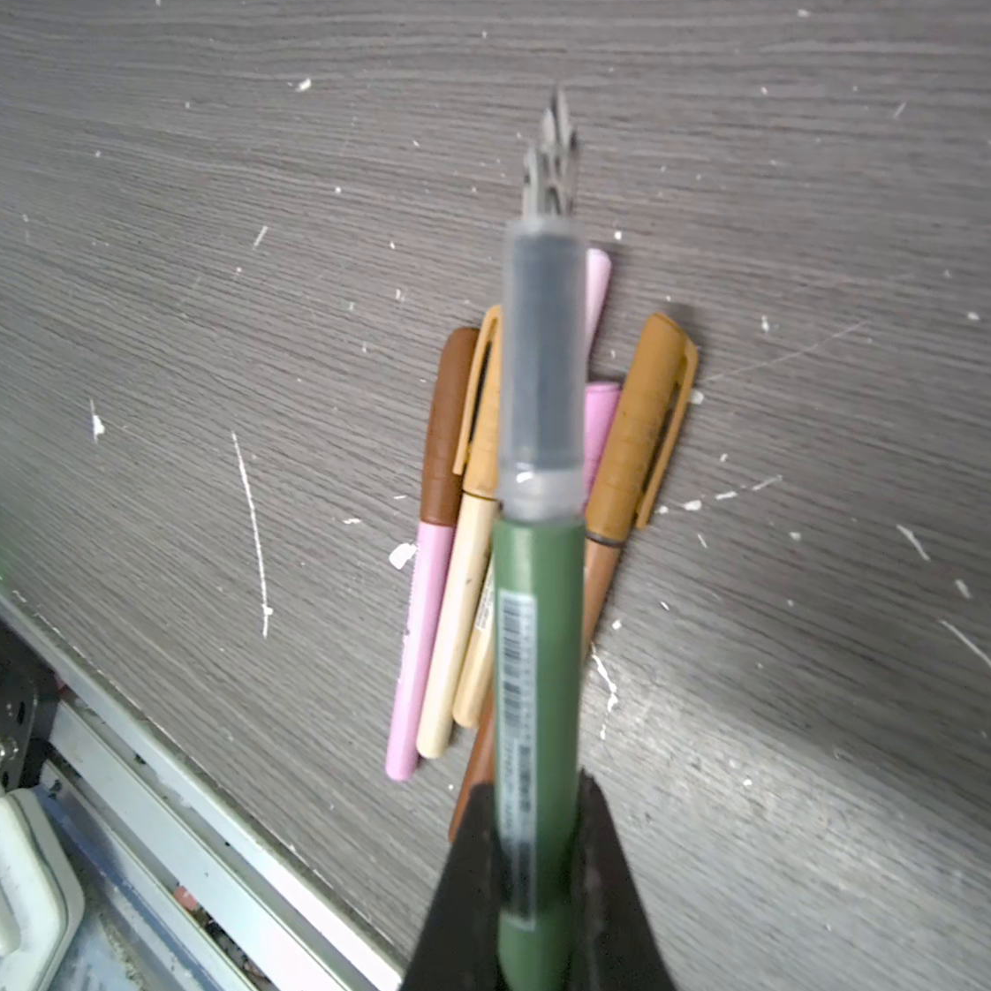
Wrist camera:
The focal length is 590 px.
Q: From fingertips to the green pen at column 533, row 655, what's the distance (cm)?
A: about 4 centimeters
